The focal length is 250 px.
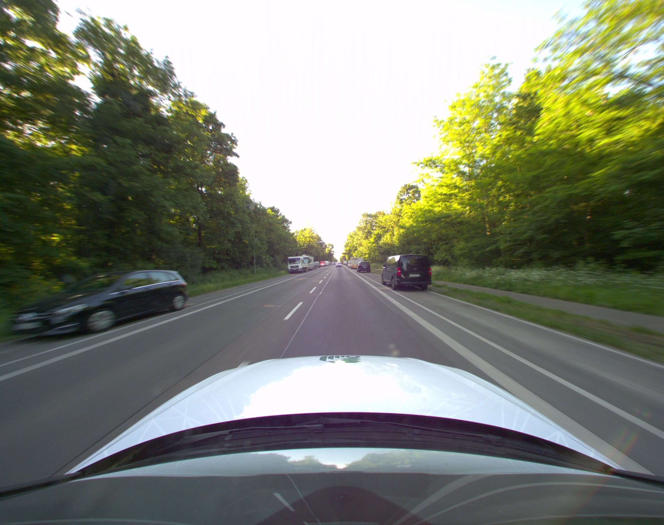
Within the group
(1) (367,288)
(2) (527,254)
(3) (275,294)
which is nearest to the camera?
(3) (275,294)

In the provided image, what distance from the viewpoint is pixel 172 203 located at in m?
14.4

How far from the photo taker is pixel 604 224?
1091 cm

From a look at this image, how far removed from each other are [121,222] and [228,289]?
7.16 meters

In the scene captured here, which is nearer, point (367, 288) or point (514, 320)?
point (514, 320)

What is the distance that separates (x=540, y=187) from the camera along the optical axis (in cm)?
1301

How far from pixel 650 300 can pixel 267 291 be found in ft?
49.4

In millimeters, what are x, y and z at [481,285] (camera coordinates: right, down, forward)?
(8846, 1477, 15113)

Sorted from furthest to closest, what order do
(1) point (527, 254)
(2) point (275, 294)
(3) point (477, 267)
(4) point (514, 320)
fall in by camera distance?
(3) point (477, 267) > (1) point (527, 254) > (2) point (275, 294) > (4) point (514, 320)

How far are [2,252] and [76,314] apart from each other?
1094cm

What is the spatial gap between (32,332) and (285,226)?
2615 inches

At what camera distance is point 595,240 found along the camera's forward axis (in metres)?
14.3

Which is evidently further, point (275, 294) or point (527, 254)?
point (527, 254)

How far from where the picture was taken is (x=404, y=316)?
6.83 meters

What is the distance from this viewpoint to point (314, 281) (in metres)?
20.1

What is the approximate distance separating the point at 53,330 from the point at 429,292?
12.9m

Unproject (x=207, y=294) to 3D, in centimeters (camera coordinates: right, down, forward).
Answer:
(-767, 193, 1474)

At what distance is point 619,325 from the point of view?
590cm

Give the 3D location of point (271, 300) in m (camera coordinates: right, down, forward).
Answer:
(-2.76, 1.63, 10.50)

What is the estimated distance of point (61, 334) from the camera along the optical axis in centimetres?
636

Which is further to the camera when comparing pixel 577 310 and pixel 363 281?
pixel 363 281

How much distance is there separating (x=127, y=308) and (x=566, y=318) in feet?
39.9

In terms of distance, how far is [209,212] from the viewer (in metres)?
23.4
